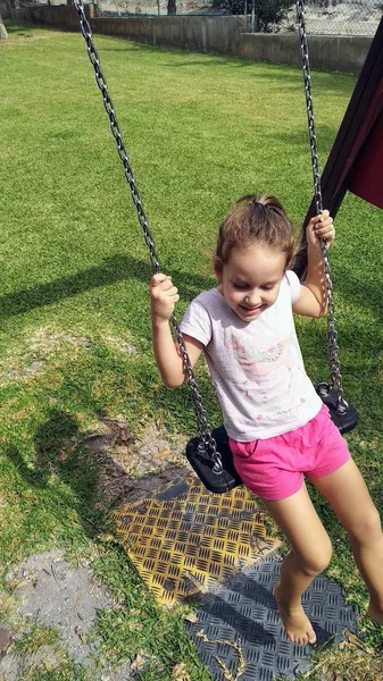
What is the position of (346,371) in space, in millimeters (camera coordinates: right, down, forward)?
(898, 182, 3441)

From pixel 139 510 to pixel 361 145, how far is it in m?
1.89

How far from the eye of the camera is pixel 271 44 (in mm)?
14438

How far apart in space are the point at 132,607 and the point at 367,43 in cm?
1291

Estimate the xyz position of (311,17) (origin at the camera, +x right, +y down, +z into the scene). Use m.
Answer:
(2.75, -7.38, 13.52)

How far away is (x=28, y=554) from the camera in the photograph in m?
2.48

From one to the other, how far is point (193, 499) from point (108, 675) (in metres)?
0.83

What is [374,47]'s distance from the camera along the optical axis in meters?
2.37

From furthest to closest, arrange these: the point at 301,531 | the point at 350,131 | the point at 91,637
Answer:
the point at 350,131, the point at 91,637, the point at 301,531

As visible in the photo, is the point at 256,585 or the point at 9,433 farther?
the point at 9,433

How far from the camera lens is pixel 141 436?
306 centimetres

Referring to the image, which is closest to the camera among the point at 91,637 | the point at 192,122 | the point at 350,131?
the point at 91,637

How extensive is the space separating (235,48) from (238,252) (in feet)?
51.5

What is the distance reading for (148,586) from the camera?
7.61 feet

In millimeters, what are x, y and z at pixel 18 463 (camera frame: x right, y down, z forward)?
(-857, 612, 2938)

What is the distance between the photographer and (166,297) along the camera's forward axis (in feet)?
6.01

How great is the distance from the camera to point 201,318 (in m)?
1.93

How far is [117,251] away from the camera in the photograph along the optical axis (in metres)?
5.06

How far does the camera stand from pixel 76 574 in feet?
7.83

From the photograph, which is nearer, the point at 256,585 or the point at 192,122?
the point at 256,585

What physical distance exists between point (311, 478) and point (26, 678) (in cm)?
120

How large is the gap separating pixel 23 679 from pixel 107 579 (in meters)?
0.45

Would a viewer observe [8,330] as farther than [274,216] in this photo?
Yes
